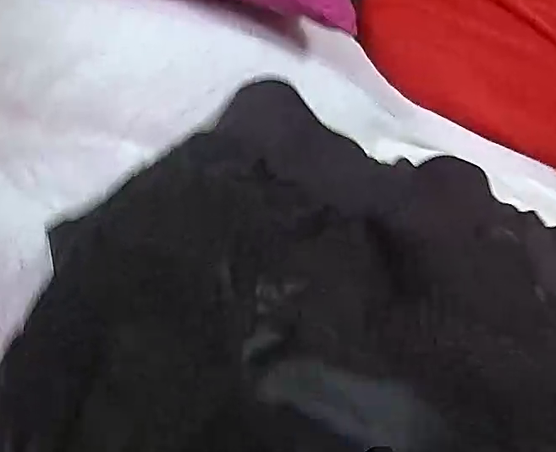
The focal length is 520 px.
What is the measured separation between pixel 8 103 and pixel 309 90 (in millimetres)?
235

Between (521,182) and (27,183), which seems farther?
(521,182)

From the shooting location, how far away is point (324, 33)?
453 mm

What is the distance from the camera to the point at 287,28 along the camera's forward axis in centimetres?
41.7

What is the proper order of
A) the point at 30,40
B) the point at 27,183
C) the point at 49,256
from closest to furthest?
the point at 49,256 → the point at 27,183 → the point at 30,40

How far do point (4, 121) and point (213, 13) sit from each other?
0.185 m

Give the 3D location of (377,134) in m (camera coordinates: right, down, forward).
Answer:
(0.087, -0.079, 0.437)

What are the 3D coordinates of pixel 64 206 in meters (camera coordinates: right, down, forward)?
(-0.125, -0.014, 0.288)

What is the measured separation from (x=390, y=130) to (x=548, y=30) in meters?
0.427

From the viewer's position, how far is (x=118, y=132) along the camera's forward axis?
37.2 centimetres

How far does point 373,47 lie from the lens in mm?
621

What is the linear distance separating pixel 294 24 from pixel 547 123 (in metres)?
0.432

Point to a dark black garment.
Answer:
(331, 372)

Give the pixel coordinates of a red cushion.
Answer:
(483, 17)

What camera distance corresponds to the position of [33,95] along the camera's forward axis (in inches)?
14.05

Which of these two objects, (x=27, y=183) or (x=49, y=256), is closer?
(x=49, y=256)

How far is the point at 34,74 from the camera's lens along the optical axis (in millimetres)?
355

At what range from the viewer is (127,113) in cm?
37.2

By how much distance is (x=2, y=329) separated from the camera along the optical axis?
0.697ft
